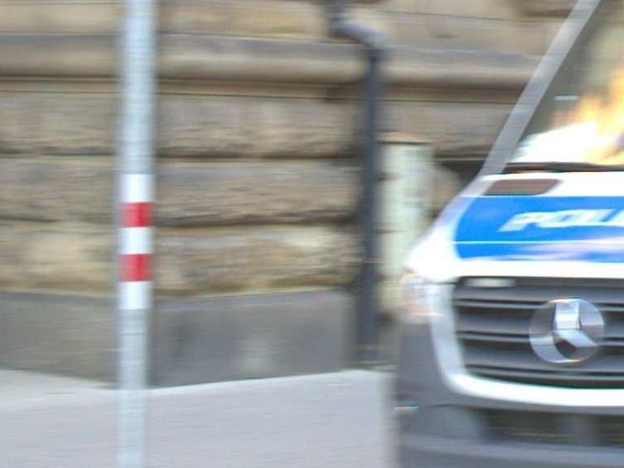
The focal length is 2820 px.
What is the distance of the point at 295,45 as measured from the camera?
1678cm

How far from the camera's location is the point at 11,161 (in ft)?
55.3

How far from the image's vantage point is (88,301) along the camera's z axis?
1641 centimetres

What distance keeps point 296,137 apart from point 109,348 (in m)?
1.66

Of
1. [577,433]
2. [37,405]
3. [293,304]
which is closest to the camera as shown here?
[577,433]

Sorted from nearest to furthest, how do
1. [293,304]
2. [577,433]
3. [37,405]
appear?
[577,433] < [37,405] < [293,304]

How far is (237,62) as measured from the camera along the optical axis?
52.8ft

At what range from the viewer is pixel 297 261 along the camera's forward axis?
1664 cm

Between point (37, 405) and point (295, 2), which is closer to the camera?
point (37, 405)

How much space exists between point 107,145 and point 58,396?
66.0 inches

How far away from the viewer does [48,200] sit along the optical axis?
16.5m

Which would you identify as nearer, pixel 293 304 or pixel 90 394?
pixel 90 394

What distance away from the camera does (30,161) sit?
16798mm

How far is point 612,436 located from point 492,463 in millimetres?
412

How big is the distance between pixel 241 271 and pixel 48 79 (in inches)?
64.6

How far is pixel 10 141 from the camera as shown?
16783mm

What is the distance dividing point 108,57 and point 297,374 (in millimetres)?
2182

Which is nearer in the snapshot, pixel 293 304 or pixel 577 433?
pixel 577 433

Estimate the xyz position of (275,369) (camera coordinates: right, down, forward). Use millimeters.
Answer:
(-209, 790, 16570)

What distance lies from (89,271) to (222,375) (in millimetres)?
999

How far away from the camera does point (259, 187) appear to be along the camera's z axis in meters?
16.4

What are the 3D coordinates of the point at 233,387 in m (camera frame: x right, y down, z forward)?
(-0.45, 0.87, 16.20)

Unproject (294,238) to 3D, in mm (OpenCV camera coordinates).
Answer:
(-100, 31, 16678)
